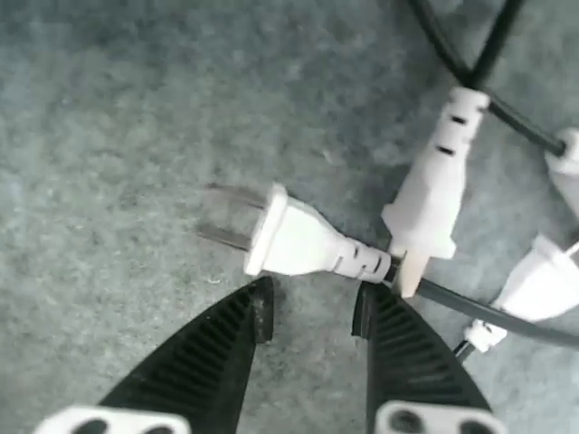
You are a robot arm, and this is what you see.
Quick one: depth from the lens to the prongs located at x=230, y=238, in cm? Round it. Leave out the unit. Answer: 11
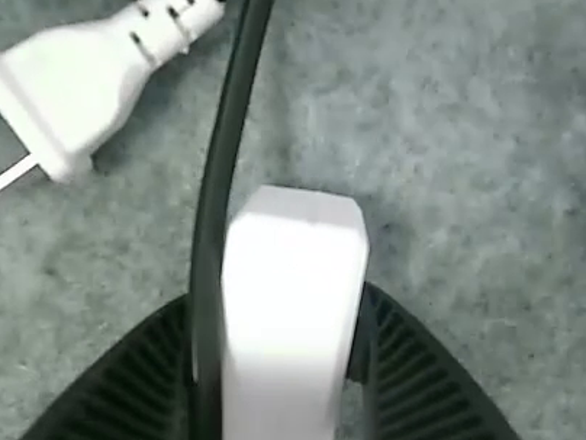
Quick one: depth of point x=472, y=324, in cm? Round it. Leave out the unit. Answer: 13
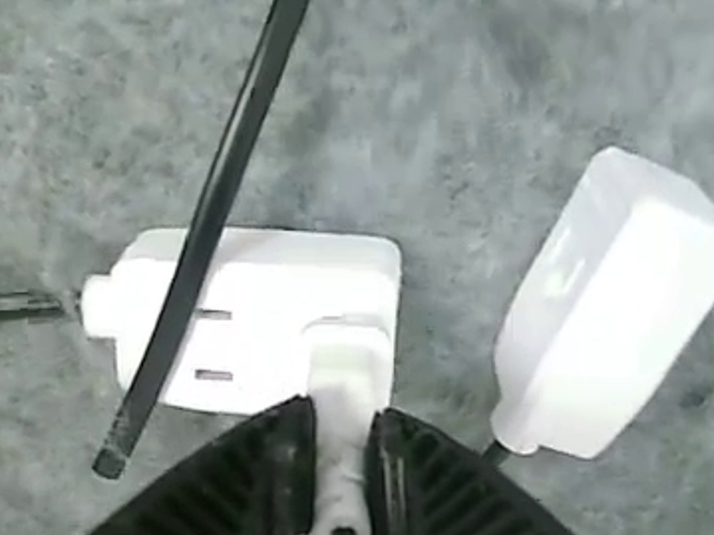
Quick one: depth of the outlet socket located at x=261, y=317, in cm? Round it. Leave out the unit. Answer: 15
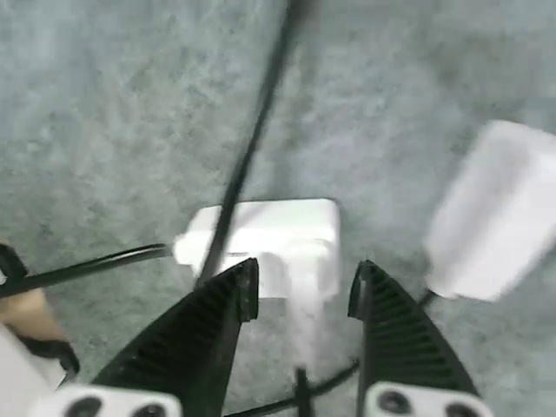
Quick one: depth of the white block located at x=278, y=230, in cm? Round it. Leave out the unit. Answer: 12
